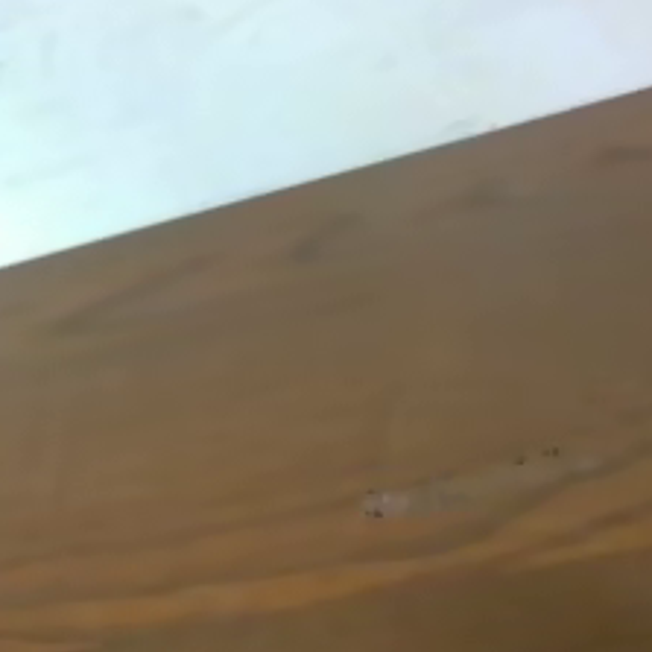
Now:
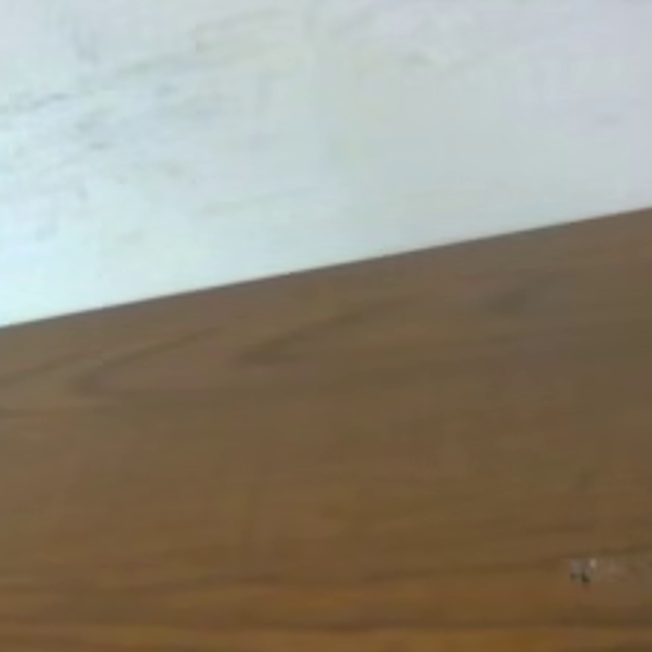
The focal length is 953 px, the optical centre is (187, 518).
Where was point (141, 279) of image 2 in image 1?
out of view
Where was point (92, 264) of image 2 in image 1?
out of view
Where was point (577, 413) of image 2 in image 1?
[370, 353]
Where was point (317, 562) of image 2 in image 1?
[127, 528]
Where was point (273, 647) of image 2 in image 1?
[86, 619]
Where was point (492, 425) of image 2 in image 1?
[292, 373]
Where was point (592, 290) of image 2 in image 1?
[383, 231]
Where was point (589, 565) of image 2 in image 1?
[382, 501]
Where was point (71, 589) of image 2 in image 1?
out of view
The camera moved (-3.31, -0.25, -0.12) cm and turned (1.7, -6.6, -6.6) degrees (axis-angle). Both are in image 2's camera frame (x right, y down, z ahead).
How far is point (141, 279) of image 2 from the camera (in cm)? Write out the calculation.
Match in image 1: out of view, so can't triangulate
Depth by eye ≈ 63.7 cm
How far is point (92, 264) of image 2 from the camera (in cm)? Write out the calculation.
Match in image 1: out of view, so can't triangulate
Depth by eye ≈ 63.8 cm
